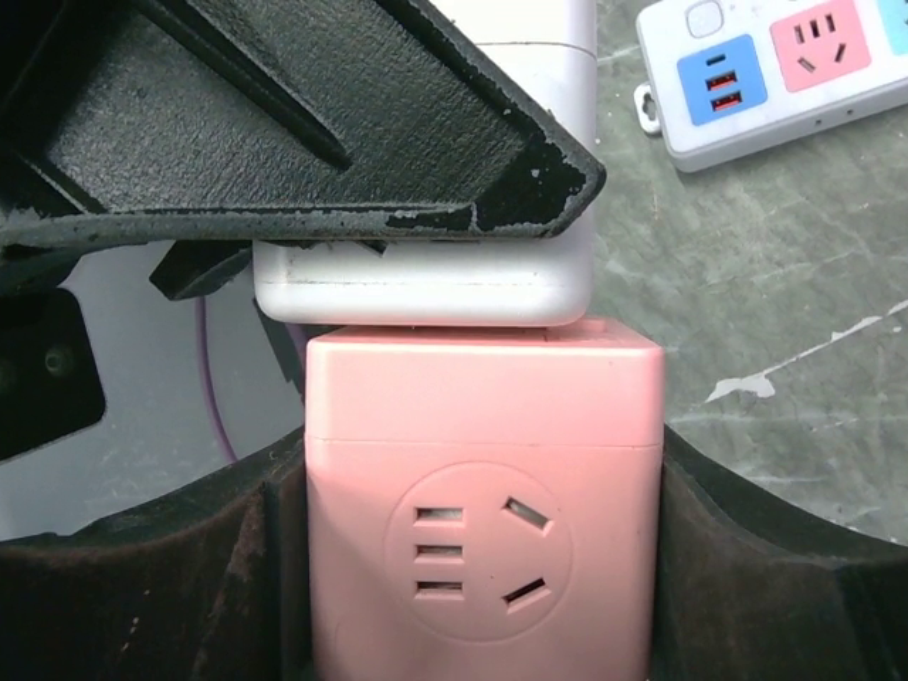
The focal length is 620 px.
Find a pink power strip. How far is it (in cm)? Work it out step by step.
Location: (483, 432)
Opposite edges: (308, 500), (657, 500)
Apparent size = 657 - 308 = 349 px
Actual size: about 5.6 cm
Distance = focal length * actual size / apparent size = 620 * 5.6 / 349 = 9.9 cm
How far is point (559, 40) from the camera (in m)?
0.090
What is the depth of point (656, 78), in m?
0.292
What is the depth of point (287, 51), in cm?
8.3
